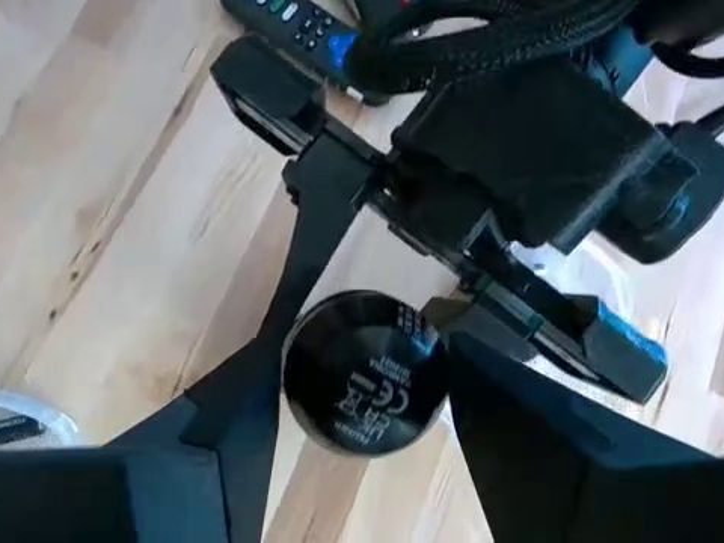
As seen in the photo, which lies farther from the camera: pixel (548, 510) or pixel (433, 441)? pixel (433, 441)
In terms of distance from the camera, does pixel (569, 341) exceed pixel (501, 97)? (Y/N) Y
Which is closer to the camera if you compare pixel (95, 282) and pixel (572, 477)? pixel (572, 477)
How far is pixel (239, 79) from where the picture was taken? In inches, please. A rough figure will do. Number only. 6
